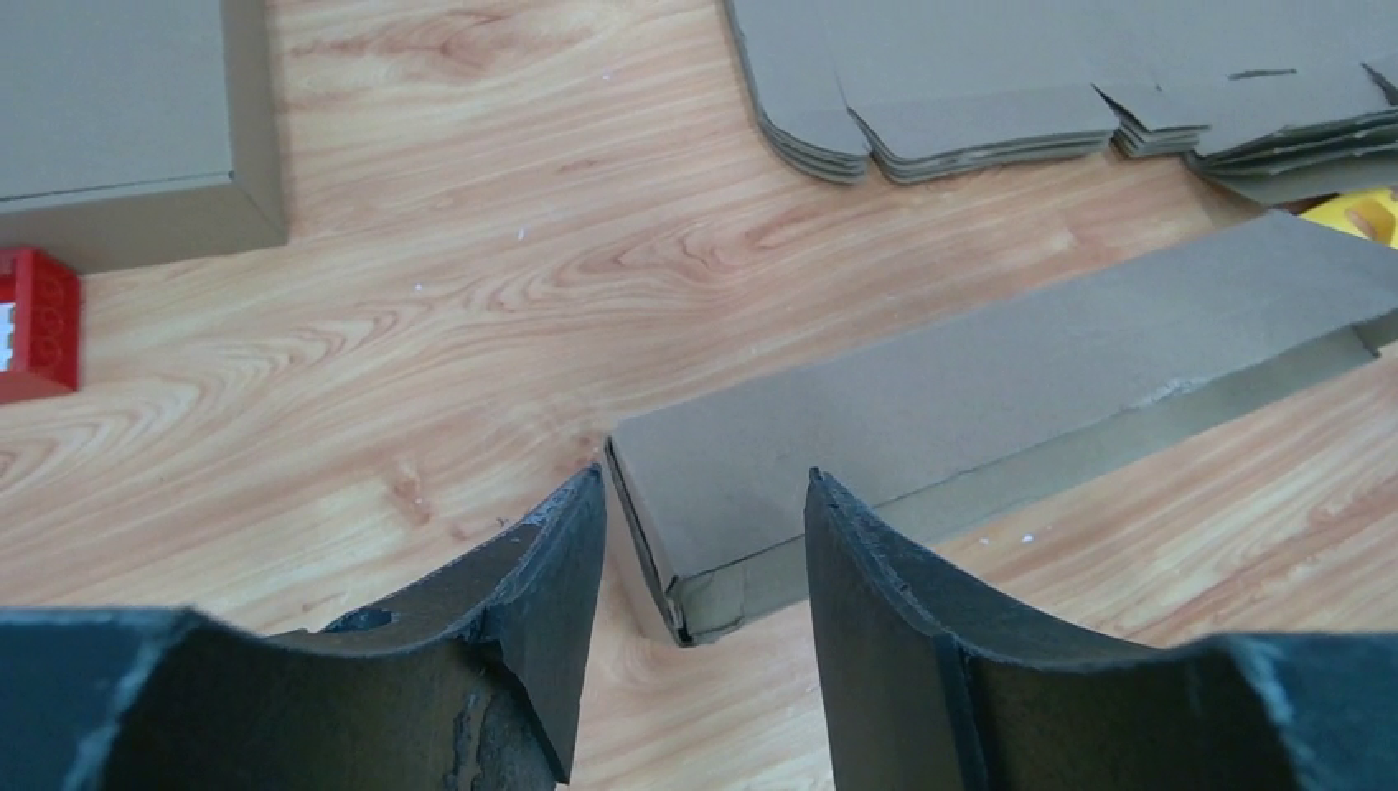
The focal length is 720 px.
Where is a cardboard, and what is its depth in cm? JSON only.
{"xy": [1006, 402], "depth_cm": 19.9}
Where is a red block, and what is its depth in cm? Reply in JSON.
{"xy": [42, 287], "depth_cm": 34.1}
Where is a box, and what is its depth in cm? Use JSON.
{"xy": [137, 119], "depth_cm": 33.4}
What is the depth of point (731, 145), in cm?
45.0
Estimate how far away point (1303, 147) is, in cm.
44.8
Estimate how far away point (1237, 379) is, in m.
0.213
